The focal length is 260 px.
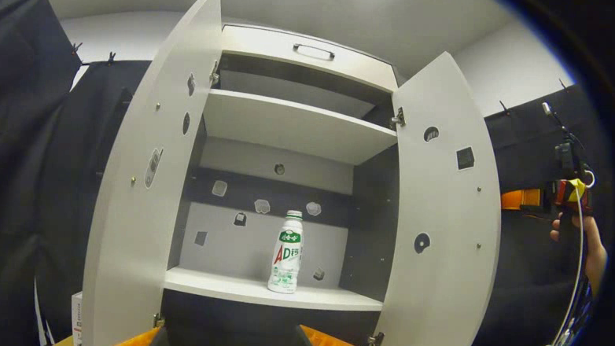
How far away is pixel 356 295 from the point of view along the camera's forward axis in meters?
0.574

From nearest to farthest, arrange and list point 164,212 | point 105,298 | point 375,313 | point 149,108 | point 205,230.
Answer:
point 105,298, point 149,108, point 164,212, point 375,313, point 205,230

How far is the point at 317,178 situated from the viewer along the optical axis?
787mm

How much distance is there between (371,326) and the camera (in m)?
0.473

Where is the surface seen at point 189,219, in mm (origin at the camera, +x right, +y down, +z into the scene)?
(-328, 145, 633)

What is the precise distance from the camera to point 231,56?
0.583m

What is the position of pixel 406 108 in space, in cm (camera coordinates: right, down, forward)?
(26.4, -19.2, 60.2)

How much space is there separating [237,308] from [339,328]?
28.9 cm

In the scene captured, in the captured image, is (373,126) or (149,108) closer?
(149,108)

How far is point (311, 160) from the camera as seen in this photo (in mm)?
792

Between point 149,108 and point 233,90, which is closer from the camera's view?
point 149,108

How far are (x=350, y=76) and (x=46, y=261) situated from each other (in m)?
1.252

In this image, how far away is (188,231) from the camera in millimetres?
625

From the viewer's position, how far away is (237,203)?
0.689 meters

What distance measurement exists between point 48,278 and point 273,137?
1.021m

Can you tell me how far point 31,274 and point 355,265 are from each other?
113.6cm

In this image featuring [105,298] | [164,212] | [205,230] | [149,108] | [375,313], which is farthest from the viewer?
[205,230]

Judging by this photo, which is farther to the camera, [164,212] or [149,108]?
[164,212]

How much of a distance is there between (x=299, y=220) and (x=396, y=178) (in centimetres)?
27.3

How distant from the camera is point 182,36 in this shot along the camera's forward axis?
26.2 centimetres

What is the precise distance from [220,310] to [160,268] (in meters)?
0.335

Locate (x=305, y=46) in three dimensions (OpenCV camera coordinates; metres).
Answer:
(0.025, -0.411, 0.638)

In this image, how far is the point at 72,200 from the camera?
0.650m
